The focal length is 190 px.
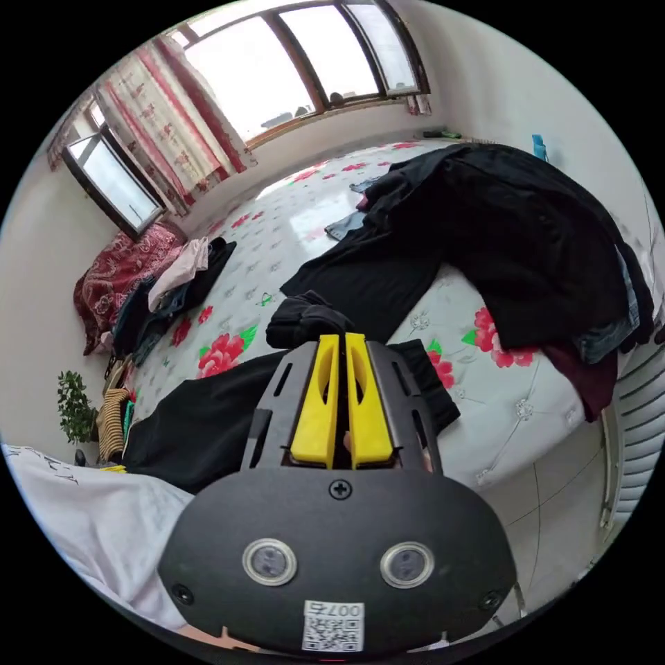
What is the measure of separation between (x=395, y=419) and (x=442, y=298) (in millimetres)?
379

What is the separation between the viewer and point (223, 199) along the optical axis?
1.39 m

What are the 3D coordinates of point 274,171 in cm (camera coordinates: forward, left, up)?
(131.6, 55.3, 150.8)

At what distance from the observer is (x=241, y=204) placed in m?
1.33

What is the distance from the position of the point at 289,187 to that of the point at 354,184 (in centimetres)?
61.1

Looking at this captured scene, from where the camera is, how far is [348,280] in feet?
1.53

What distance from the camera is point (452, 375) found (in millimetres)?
301

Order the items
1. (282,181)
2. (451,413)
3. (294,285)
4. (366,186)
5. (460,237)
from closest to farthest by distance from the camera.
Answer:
(451,413) < (460,237) < (294,285) < (366,186) < (282,181)

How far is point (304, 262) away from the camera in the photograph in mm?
569

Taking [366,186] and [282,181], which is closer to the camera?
[366,186]

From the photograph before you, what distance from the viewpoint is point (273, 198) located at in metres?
1.07

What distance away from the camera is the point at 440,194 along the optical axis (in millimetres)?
323

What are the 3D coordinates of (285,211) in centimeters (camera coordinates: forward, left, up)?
(85.5, 25.8, 65.2)

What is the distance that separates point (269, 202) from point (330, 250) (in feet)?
3.02

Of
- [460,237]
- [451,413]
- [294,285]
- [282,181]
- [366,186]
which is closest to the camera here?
[451,413]

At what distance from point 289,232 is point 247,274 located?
0.24 m

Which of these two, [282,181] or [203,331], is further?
[282,181]

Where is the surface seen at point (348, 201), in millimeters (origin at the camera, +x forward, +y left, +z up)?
(694, -50, 571)

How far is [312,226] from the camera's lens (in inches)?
26.53

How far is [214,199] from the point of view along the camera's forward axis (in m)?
1.34

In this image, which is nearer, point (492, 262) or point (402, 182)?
point (492, 262)

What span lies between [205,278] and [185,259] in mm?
123

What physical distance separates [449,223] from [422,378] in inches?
13.68
